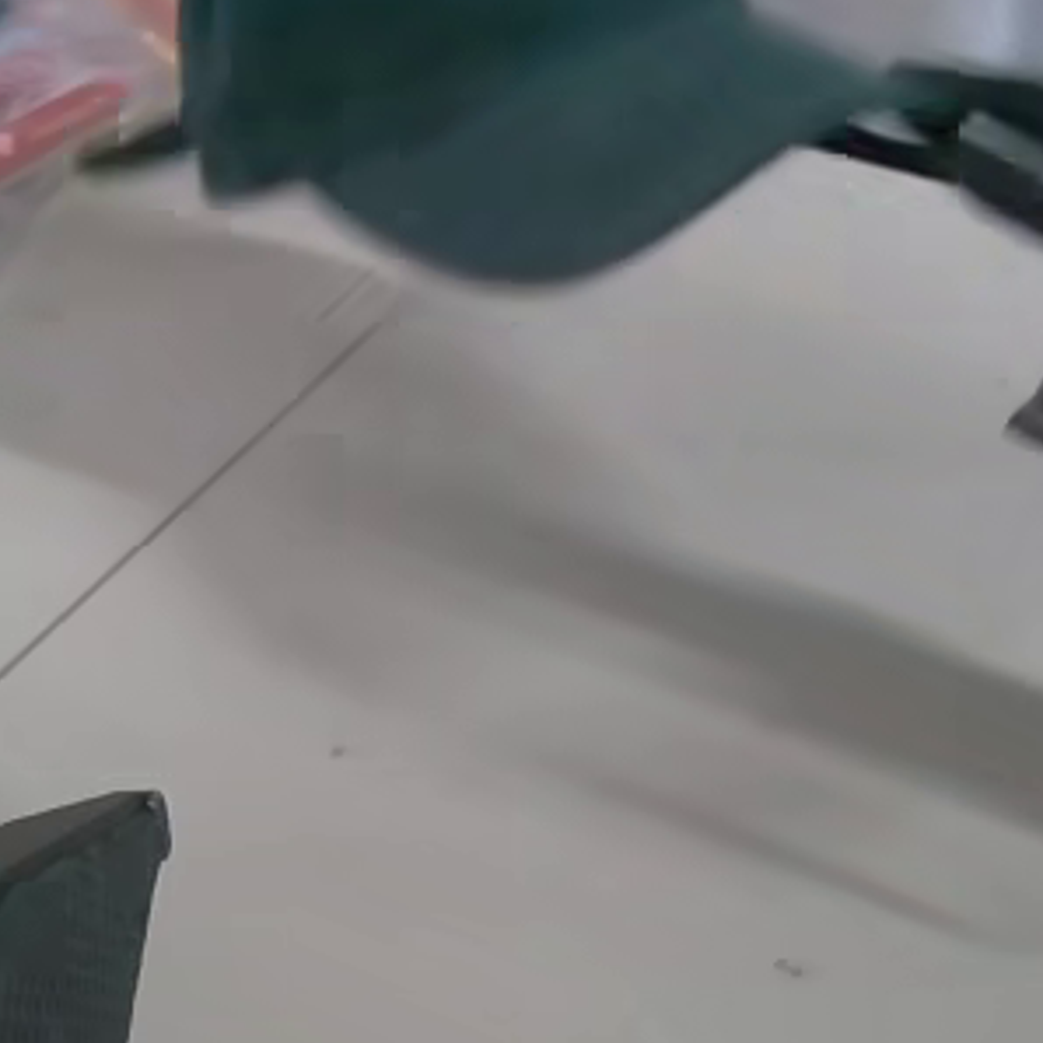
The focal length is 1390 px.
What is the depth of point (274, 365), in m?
0.489
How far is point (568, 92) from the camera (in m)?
0.359
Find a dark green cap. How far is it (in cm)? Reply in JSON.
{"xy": [523, 68], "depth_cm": 36.0}
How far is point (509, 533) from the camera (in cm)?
43.0
